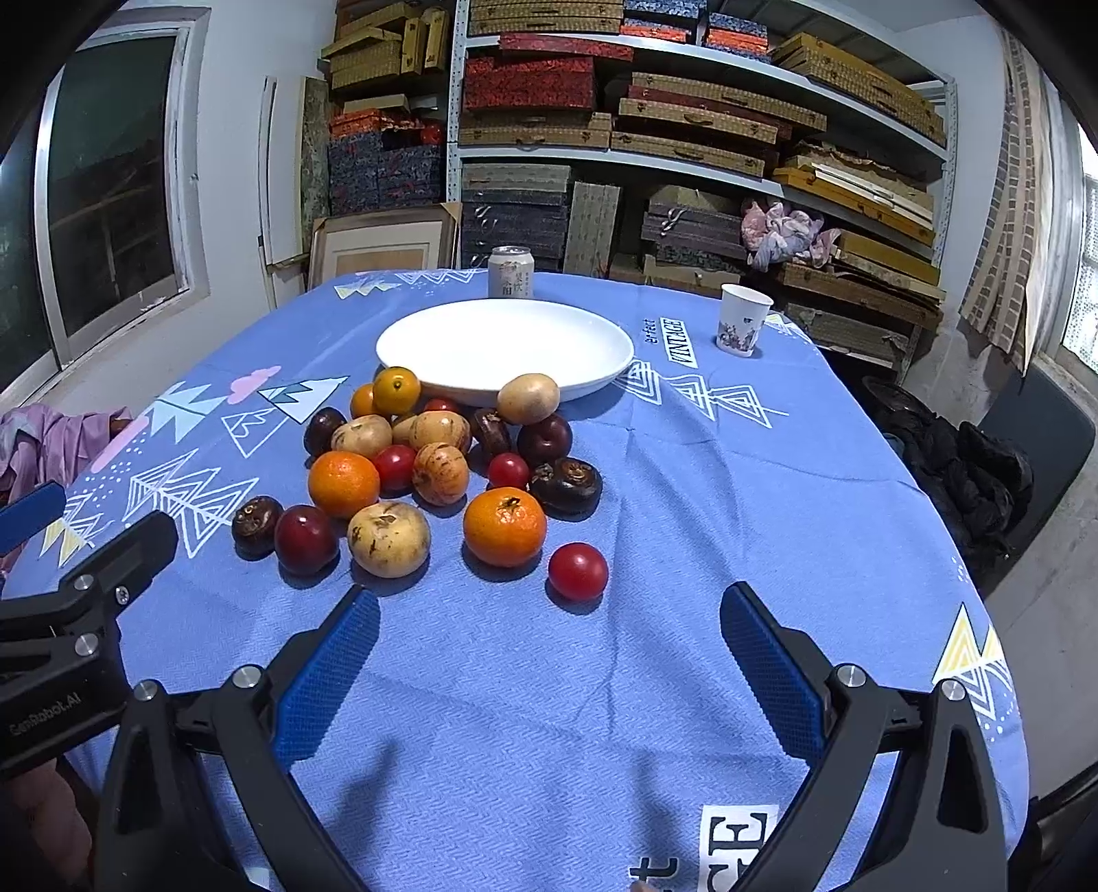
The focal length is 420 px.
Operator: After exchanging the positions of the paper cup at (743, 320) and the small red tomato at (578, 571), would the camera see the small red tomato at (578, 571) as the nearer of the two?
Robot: No.
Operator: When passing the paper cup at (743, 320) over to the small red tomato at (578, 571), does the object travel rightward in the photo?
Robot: No.
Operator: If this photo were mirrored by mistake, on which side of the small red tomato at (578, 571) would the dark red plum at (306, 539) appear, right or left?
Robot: Right.
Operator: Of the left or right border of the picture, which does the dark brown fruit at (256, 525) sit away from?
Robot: Right.
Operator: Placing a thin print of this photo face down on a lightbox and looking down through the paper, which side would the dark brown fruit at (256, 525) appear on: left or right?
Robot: Right.
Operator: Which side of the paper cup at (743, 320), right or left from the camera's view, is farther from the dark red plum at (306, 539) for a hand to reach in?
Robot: Right.
